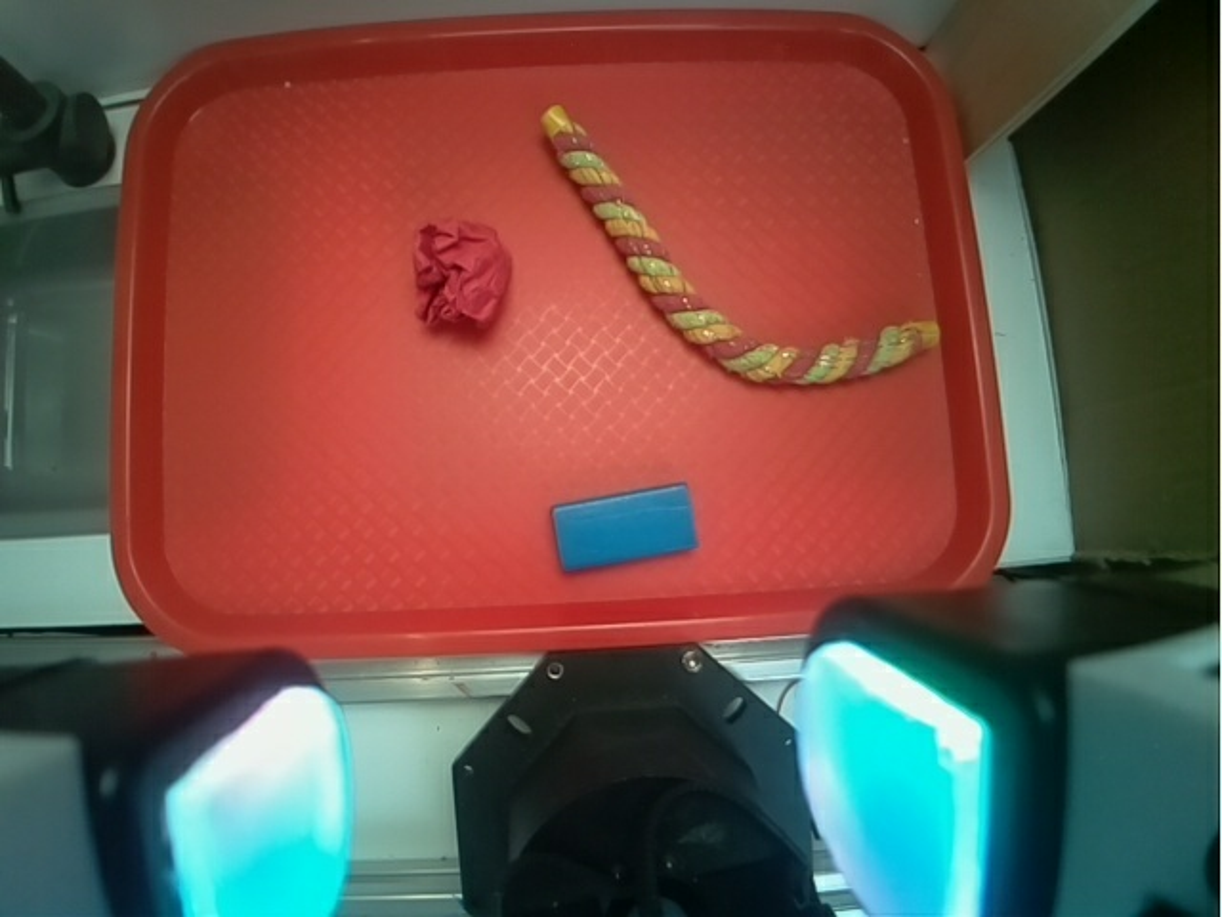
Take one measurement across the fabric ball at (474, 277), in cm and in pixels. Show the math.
Physical size ~ 4.0 cm
Edges: (415, 277), (510, 277)
Size in the image = 510 - 415 = 95 px
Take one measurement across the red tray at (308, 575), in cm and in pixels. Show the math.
Physical size ~ 40.7 cm
Edges: (115, 358), (984, 308)
Size in the image = sqrt((984 - 115)**2 + (358 - 308)**2) = 870 px
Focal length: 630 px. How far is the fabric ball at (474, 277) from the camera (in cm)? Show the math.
Distance from the camera = focal length * physical size / size in the image = 630 * 4.0 / 95 = 26.5 cm
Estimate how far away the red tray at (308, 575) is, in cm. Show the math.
Distance from the camera = focal length * physical size / size in the image = 630 * 40.7 / 870 = 29.5 cm
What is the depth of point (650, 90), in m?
0.30
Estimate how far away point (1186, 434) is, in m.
0.23
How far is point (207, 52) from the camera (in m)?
0.29
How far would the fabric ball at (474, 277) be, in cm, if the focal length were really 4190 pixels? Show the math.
Distance from the camera = focal length * physical size / size in the image = 4190 * 4.0 / 95 = 176.4 cm
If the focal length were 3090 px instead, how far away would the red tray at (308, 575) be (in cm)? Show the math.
Distance from the camera = focal length * physical size / size in the image = 3090 * 40.7 / 870 = 144.6 cm
